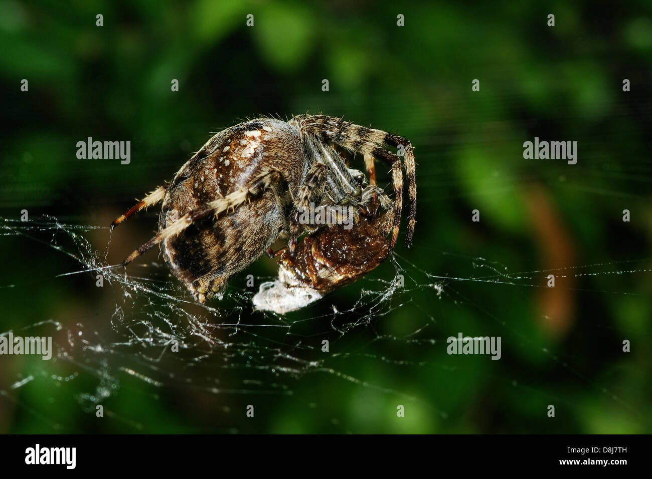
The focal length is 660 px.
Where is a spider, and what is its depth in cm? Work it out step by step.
Location: (273, 203)
Opposite edges: (113, 226), (413, 179)
Size in pixels = √((413 - 113)² + (226 - 179)²) = 304 px
Real size ≈ 2.0 cm
Distance from the camera = focal length × real size / size in pixels = 660 × 2.0 / 304 = 4.3 cm
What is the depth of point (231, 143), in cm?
4.4
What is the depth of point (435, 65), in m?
0.060
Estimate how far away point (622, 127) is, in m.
0.059
